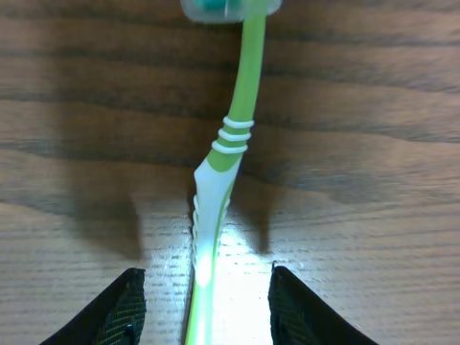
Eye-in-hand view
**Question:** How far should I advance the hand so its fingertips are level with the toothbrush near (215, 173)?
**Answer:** Approximately 0.005 m

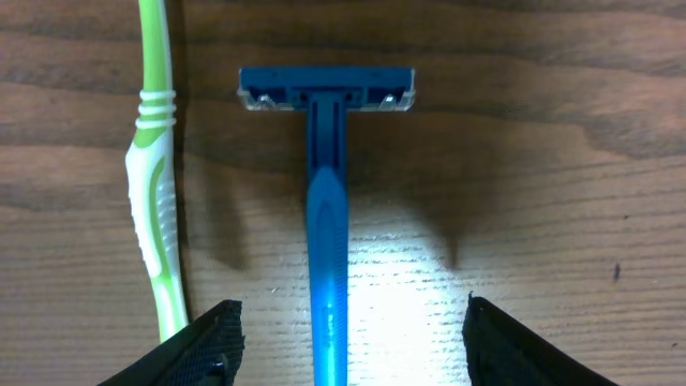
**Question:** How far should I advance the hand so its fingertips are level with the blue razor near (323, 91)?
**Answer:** Approximately 0.013 m

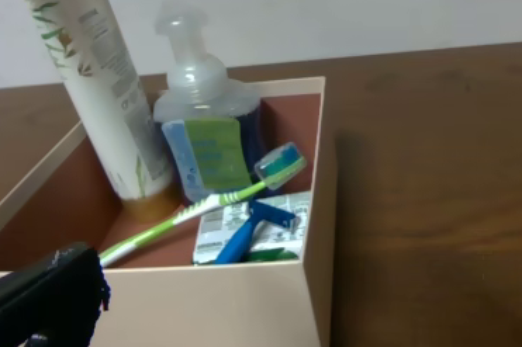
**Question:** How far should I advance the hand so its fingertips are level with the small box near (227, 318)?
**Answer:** Approximately 0.087 m

